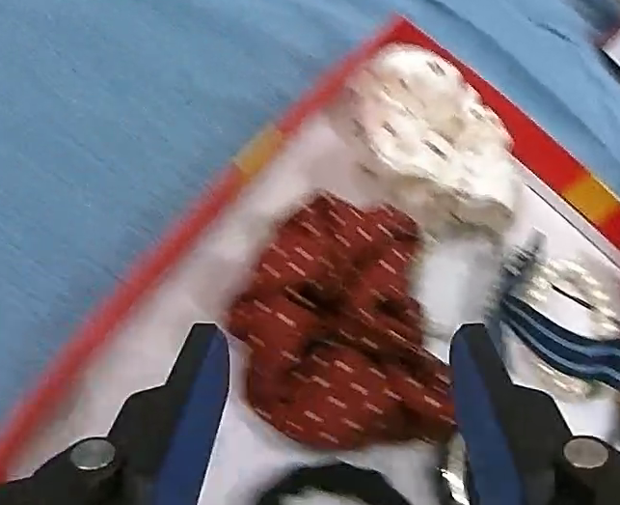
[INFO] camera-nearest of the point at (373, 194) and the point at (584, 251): point at (373, 194)
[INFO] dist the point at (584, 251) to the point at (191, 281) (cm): 21
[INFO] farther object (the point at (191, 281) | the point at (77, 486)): point at (191, 281)
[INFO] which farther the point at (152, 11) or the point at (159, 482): point at (152, 11)
